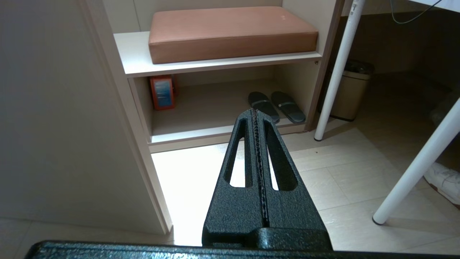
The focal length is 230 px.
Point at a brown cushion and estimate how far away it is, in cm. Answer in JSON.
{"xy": [200, 34], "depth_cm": 92.6}
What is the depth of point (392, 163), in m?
1.096
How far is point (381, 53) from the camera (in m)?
1.755
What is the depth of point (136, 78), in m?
0.975
